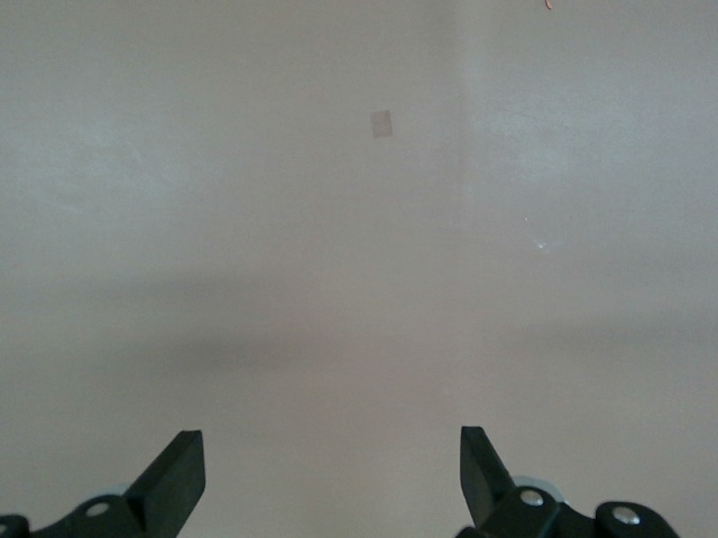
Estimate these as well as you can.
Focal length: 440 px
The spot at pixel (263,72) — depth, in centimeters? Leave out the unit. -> 50
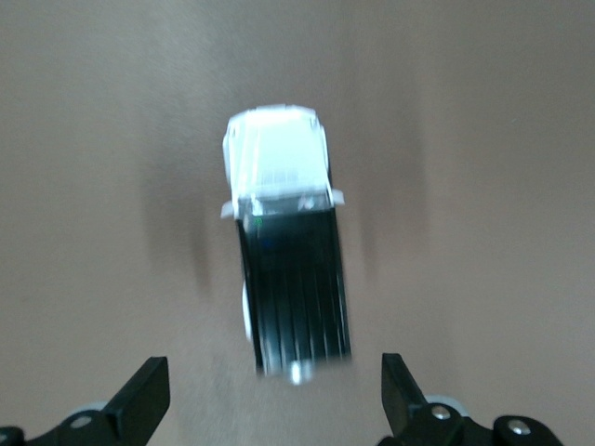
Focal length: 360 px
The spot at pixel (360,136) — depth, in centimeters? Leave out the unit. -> 21
